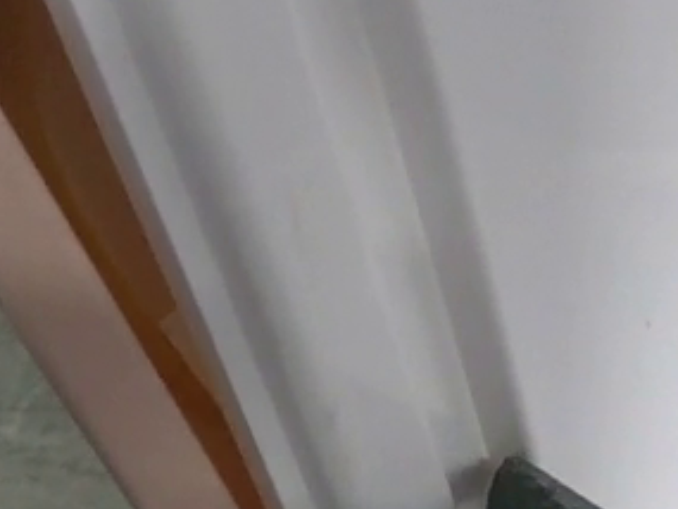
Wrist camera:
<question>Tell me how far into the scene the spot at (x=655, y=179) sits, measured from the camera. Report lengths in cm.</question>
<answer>17.4 cm.</answer>
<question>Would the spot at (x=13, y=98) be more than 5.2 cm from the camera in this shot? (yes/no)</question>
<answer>Yes.</answer>
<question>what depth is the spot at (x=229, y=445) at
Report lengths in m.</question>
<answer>0.132 m.</answer>
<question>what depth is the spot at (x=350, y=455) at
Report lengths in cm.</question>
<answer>13.0 cm.</answer>
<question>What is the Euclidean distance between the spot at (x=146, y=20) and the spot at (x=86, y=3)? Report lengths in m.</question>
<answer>0.006 m.</answer>
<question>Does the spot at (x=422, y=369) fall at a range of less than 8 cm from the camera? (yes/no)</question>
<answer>No.</answer>
